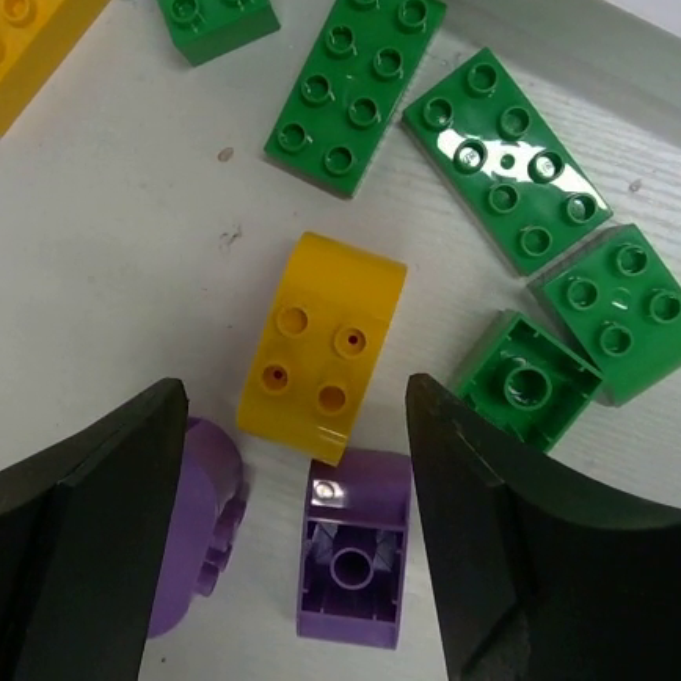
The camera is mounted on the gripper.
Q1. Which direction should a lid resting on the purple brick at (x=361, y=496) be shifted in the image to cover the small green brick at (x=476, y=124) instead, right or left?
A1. Right

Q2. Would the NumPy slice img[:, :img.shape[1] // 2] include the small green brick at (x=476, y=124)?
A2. No

